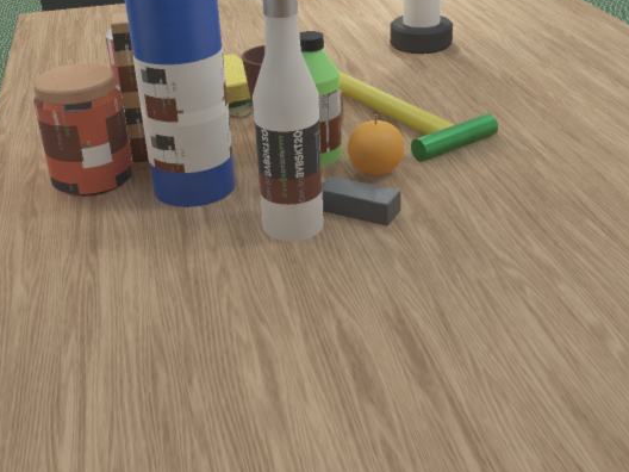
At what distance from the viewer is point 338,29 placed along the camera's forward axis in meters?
1.356

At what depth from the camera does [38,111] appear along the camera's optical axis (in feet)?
2.834

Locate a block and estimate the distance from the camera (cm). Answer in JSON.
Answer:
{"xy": [360, 200], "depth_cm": 82.9}

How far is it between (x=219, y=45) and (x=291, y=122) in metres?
0.133

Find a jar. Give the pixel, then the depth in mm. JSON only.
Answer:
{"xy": [82, 129], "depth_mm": 860}

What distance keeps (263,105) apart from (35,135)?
16.74 inches

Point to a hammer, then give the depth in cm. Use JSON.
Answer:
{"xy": [421, 120], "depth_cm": 99.1}

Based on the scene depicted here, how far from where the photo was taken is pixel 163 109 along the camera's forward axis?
82.1 cm

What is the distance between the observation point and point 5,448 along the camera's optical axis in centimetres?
59.6

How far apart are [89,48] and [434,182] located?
681mm

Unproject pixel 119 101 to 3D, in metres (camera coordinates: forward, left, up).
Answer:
(0.885, 0.204, 0.141)

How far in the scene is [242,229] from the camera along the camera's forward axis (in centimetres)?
83.5

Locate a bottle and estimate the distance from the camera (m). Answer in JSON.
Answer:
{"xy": [287, 126], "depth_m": 0.750}

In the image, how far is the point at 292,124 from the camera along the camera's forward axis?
750mm

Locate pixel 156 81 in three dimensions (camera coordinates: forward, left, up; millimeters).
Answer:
(808, 151, 148)

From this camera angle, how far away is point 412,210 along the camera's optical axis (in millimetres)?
854

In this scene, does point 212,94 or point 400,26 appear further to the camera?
point 400,26

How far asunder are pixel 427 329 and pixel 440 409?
0.302 ft

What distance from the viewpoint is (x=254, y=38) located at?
1331 millimetres
